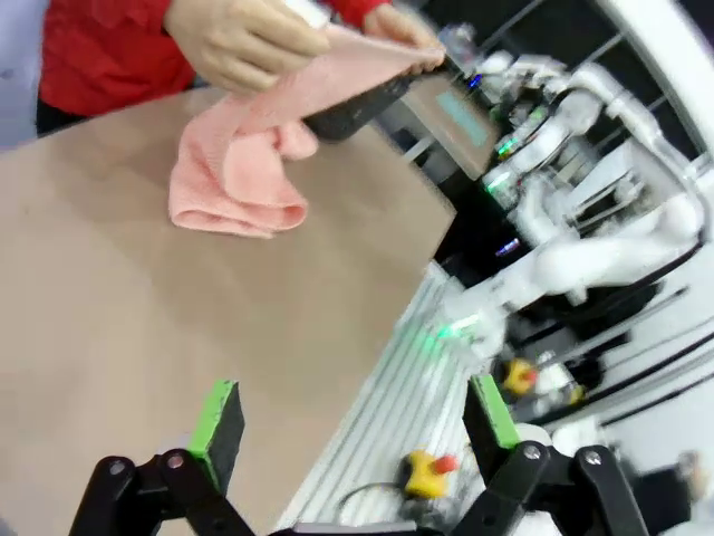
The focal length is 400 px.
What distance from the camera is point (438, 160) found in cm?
268.7

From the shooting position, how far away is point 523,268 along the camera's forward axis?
0.959m

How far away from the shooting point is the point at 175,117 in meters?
0.630

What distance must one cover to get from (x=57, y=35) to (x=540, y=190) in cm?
268.0

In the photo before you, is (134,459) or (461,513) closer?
(134,459)

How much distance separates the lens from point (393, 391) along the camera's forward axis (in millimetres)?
842

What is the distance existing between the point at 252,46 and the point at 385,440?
2.345 feet

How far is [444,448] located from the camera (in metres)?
0.850

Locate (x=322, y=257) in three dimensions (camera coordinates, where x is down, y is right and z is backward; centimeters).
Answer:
(-2.9, -5.8, -69.7)

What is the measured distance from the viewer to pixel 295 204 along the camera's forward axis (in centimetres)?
67.0

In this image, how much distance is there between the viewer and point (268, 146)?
68.8cm

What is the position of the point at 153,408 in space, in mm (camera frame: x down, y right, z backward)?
(150, -228, -399)

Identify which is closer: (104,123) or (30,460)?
(30,460)

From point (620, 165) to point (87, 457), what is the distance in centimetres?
335.7

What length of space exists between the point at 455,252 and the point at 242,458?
7.682ft

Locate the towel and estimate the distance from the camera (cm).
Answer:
[239, 180], 61.5 cm

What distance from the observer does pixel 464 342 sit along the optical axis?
1.035 m

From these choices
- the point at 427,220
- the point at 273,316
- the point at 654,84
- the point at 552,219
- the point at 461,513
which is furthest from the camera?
the point at 654,84
